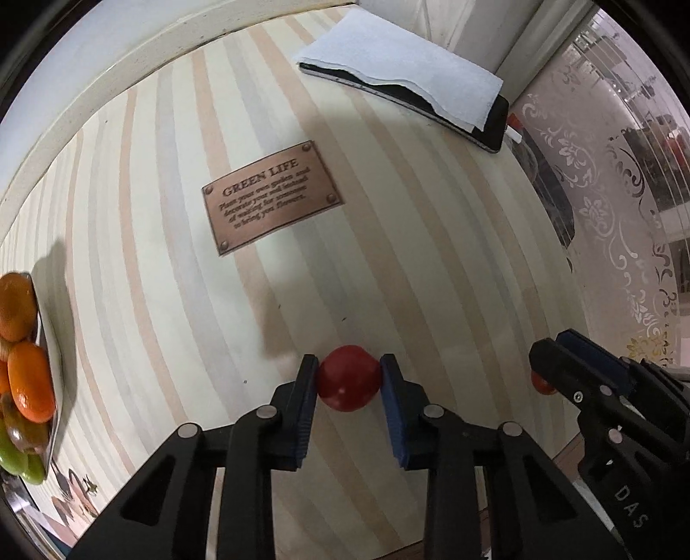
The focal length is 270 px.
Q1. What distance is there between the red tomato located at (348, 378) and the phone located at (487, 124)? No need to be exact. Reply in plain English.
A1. Just about 18 cm.

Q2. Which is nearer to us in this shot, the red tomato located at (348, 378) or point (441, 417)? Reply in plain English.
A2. Point (441, 417) is the nearer one.

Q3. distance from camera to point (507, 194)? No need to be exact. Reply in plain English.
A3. It's 14 cm away.

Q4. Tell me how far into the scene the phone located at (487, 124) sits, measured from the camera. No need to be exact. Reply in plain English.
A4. 14 cm.

